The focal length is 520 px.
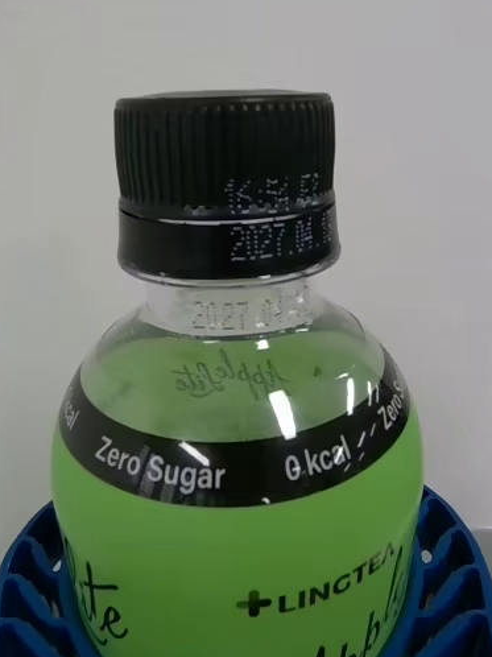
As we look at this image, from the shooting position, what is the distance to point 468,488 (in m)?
0.374

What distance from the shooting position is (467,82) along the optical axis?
0.284 m

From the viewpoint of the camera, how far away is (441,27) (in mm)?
270

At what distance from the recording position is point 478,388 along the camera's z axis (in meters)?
0.352

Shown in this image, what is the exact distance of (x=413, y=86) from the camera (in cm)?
27.3

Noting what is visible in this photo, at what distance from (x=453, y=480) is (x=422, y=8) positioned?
11.84 inches

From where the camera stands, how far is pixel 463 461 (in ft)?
1.209

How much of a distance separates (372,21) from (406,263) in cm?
13.2

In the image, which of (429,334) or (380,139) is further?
(429,334)

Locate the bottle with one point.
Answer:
(238, 511)

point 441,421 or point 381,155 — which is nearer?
point 381,155

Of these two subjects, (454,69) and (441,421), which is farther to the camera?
(441,421)

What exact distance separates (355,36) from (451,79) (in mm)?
62

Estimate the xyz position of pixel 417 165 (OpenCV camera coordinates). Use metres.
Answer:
(0.096, -0.092, 0.286)

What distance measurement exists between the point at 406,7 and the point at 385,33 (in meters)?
0.018

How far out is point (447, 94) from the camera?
0.281 m

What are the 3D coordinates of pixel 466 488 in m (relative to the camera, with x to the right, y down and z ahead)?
(0.157, 0.114, 0.373)

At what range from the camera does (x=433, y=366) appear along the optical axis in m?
0.325
